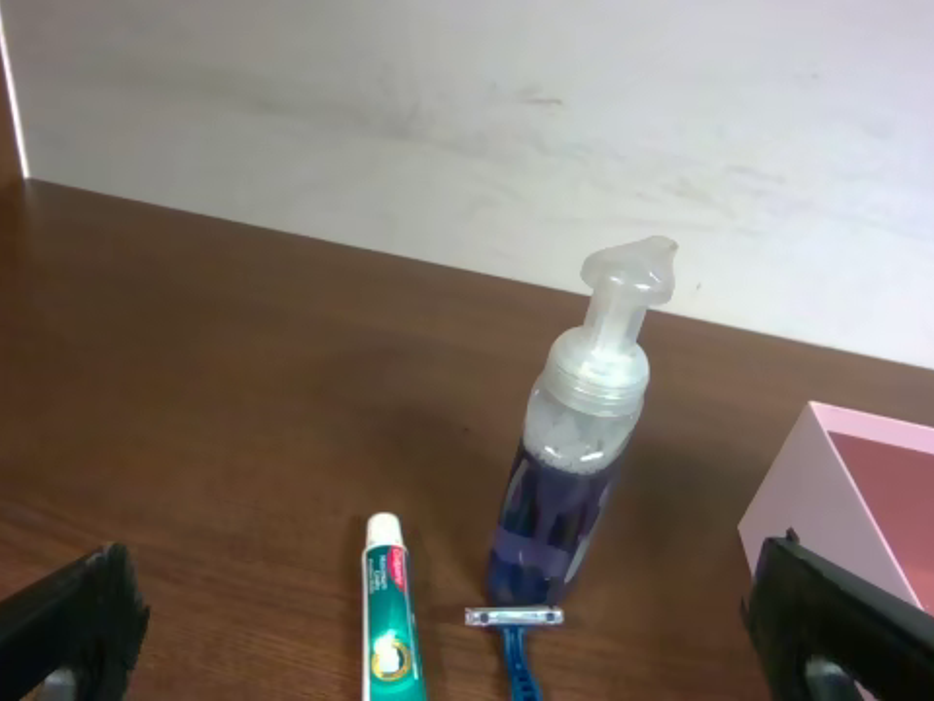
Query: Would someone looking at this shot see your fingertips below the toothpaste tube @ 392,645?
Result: no
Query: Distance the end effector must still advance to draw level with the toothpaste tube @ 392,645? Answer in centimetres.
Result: 10.5
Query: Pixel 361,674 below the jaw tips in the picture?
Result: yes
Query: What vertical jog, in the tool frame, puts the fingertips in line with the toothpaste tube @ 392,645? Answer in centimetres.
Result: down: 14.6
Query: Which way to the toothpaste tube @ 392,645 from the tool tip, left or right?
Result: left
